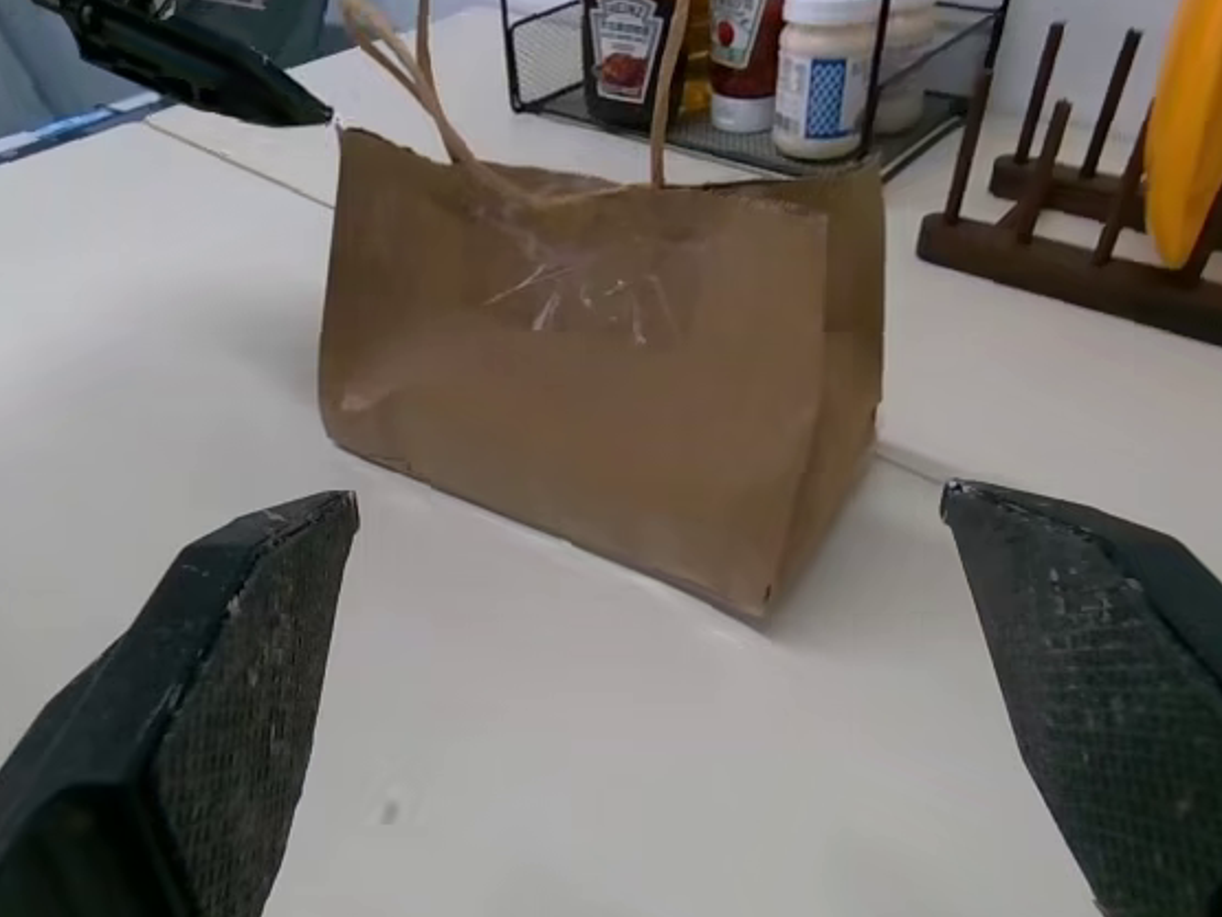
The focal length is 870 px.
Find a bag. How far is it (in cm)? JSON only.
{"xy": [638, 370], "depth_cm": 27.9}
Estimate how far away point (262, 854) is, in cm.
7.4
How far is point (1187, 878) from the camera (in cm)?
6.3
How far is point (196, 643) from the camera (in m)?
0.066
